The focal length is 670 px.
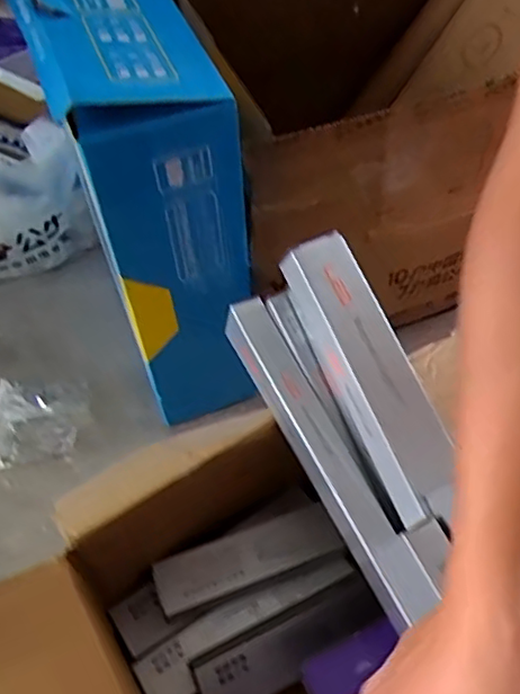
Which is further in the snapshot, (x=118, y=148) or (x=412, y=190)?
(x=412, y=190)

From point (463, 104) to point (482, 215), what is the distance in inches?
14.98

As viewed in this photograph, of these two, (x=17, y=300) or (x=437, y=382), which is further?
(x=17, y=300)

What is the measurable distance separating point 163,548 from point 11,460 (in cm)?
24.8

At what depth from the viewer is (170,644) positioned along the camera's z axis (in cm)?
65.2

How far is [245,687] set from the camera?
2.006ft

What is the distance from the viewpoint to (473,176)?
72.1cm

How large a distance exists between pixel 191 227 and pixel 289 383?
0.17 metres

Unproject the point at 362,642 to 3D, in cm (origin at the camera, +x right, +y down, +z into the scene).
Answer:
(9.1, 26.1, 58.9)

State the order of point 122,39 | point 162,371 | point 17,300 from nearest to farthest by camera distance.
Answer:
point 122,39 → point 162,371 → point 17,300

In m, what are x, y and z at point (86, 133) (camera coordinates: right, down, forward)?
(-0.125, -0.154, 0.485)

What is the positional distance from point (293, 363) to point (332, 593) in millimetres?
248

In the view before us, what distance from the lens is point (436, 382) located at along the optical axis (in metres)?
0.65

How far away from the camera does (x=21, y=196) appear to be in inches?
36.17

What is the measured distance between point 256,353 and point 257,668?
0.29 meters

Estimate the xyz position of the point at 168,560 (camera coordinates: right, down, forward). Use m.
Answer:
(-0.091, 0.212, 0.670)

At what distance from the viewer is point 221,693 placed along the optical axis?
60.5 centimetres

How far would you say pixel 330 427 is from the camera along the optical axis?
56.4 cm

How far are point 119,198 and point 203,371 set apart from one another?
0.28m

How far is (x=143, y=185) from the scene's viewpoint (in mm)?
539

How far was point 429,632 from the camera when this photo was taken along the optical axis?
367mm

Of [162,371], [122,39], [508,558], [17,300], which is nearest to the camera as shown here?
[508,558]

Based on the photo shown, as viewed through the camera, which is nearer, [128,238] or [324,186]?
[128,238]
